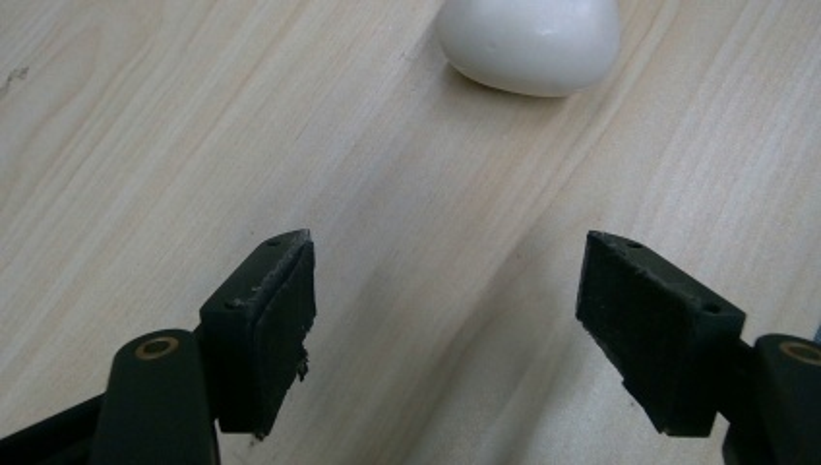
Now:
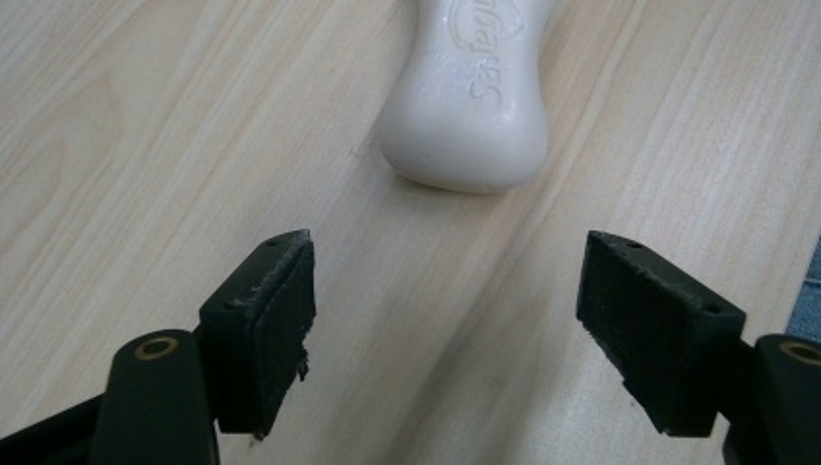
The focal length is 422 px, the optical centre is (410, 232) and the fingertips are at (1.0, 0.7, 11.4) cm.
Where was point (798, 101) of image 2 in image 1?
out of view
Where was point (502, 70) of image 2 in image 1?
out of view
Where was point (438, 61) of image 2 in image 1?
out of view
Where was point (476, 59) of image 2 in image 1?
out of view
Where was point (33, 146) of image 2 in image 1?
[68, 30]
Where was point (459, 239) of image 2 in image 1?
[512, 147]
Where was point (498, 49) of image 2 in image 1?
out of view
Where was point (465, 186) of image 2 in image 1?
[529, 84]
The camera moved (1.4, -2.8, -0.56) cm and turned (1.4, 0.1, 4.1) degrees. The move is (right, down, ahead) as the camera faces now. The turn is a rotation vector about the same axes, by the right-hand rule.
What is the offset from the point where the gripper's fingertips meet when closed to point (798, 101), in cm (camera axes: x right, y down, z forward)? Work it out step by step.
In image 1: out of view, so can't triangulate
Depth ≈ 14.2 cm
Right of the camera ≈ 13.2 cm
Down from the camera ≈ -4.5 cm
Offset = (right, down, depth) - fingertips = (13.2, -4.5, 14.2) - (1.0, 0.7, 11.4) = (12.2, -5.2, 2.8) cm
Is that point where the fingertips would close? no
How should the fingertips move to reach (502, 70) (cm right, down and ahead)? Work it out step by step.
In image 1: out of view, so can't triangulate
Depth ≈ 12.0 cm
Right of the camera = (x - centre x) · depth / focal length = (502 - 410) · 12.0 / 422 = 2.6 cm
Down from the camera = (y - centre y) · depth / focal length = (70 - 232) · 12.0 / 422 = -4.6 cm
Offset = (right, down, depth) - fingertips = (2.6, -4.6, 12.0) - (1.0, 0.7, 11.4) = (1.6, -5.3, 0.6) cm
Is that point where the fingertips would close? no
